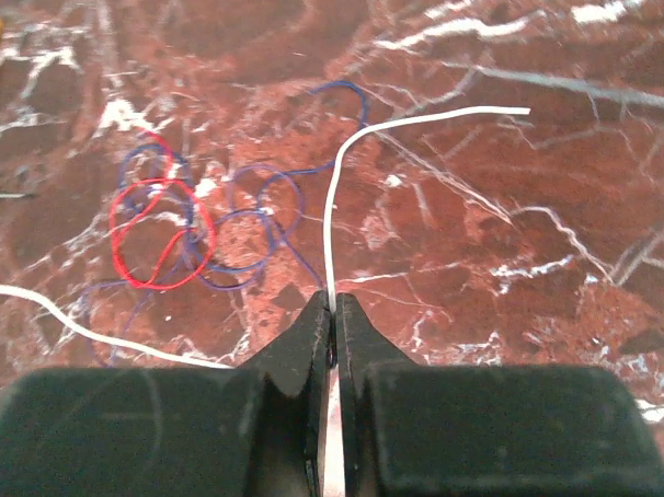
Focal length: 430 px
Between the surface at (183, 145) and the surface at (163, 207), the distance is 61 mm.
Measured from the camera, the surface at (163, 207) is 400 mm away.
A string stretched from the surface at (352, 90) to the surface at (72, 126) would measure 298 mm.
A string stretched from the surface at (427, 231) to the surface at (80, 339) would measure 349 mm.
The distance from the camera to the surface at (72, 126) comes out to 442 mm.
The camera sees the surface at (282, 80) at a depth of 370 mm.
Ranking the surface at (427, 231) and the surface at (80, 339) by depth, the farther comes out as the surface at (80, 339).
